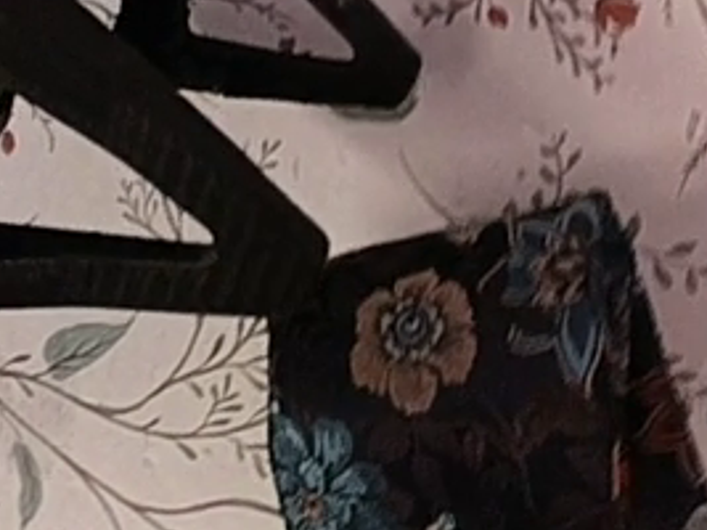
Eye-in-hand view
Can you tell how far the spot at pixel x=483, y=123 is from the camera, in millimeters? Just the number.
219
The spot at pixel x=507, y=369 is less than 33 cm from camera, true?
Yes
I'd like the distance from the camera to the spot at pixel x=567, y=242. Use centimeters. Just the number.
15.8
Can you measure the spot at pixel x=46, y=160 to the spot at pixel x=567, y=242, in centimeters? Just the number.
16.9
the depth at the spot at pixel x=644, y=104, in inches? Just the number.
8.1
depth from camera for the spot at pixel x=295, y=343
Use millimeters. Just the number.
161
